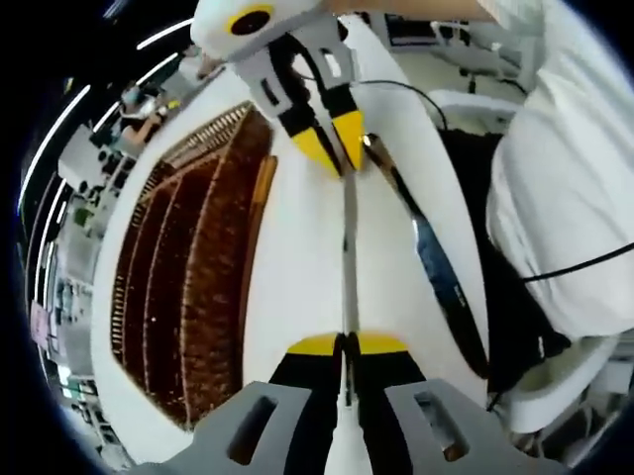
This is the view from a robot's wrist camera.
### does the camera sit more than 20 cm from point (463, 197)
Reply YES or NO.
NO

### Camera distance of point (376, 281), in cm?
13.5 cm.

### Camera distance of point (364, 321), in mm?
The depth is 127 mm.

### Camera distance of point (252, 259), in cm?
16.7 cm.

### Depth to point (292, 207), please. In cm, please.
Somewhere near 17.6 cm.

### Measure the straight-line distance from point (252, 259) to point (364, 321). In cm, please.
My estimate is 10.4 cm.

